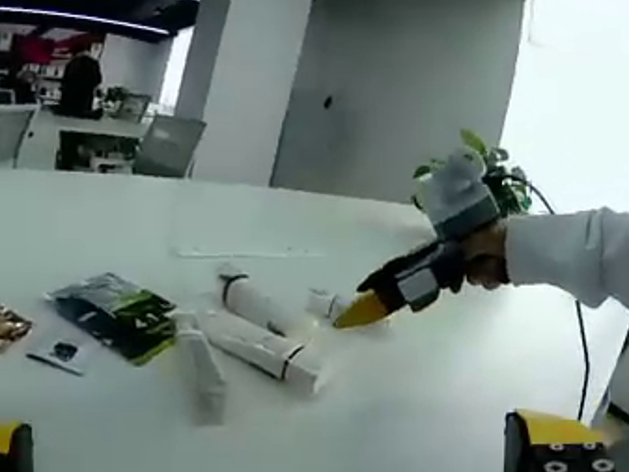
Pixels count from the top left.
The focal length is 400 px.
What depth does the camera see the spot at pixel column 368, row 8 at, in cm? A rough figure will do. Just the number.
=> 340
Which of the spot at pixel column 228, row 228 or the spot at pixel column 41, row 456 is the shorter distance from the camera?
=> spot at pixel column 41, row 456
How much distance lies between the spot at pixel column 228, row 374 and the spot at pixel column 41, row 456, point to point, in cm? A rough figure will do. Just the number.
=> 19
